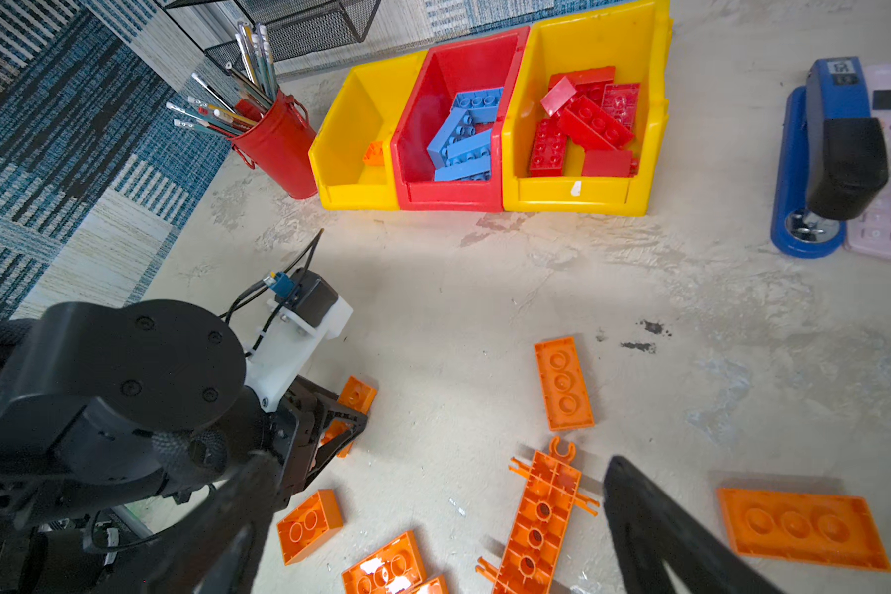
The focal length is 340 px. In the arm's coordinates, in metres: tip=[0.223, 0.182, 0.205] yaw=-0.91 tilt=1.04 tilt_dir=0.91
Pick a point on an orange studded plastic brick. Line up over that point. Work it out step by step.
Orange studded plastic brick: at (808, 528)
Going straight down, the gripper lands at: (530, 491)
Gap right in the image ≈ 0.147 m
Gap up in the image ≈ -0.018 m
Image right, in the arm's axes = (cos(yaw), sin(yaw)) = (cos(-0.91), sin(-0.91)) = (0.614, -0.790)
Image up, in the arm's axes = (-sin(yaw), cos(yaw)) = (0.790, 0.614)
Move = gap right * image right + gap up * image up = 0.147 * (0.614, -0.790) + (-0.018) * (0.790, 0.614) = (0.076, -0.127) m
Goal = tip + move = (0.223, 0.182) + (0.076, -0.127) = (0.299, 0.055) m
Length of the move = sqrt(0.076^2 + (-0.127)^2) = 0.148 m
Already lined up (within 0.02 m)? 0.148 >= 0.02, so no
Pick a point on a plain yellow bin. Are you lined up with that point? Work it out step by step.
Plain yellow bin: at (622, 35)
Going straight down, the gripper lands at: (530, 491)
Gap right in the image ≈ 0.142 m
Gap up in the image ≈ 0.351 m
Image right, in the arm's axes = (cos(yaw), sin(yaw)) = (cos(-0.91), sin(-0.91)) = (0.614, -0.790)
Image up, in the arm's axes = (-sin(yaw), cos(yaw)) = (0.790, 0.614)
Move = gap right * image right + gap up * image up = 0.142 * (0.614, -0.790) + 0.351 * (0.790, 0.614) = (0.364, 0.103) m
Goal = tip + move = (0.223, 0.182) + (0.364, 0.103) = (0.587, 0.285) m
Length of the move = sqrt(0.364^2 + 0.103^2) = 0.378 m
Lined up (within 0.02 m)? 0.378 >= 0.02, so no
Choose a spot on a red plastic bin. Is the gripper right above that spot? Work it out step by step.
Red plastic bin: at (476, 64)
Going straight down, the gripper lands at: (530, 491)
Gap right in the image ≈ 0.002 m
Gap up in the image ≈ 0.402 m
Image right, in the arm's axes = (cos(yaw), sin(yaw)) = (cos(-0.91), sin(-0.91)) = (0.614, -0.790)
Image up, in the arm's axes = (-sin(yaw), cos(yaw)) = (0.790, 0.614)
Move = gap right * image right + gap up * image up = 0.002 * (0.614, -0.790) + 0.402 * (0.790, 0.614) = (0.319, 0.245) m
Goal = tip + move = (0.223, 0.182) + (0.319, 0.245) = (0.542, 0.427) m
Length of the move = sqrt(0.319^2 + 0.245^2) = 0.402 m
Lined up (within 0.02 m)? 0.402 >= 0.02, so no
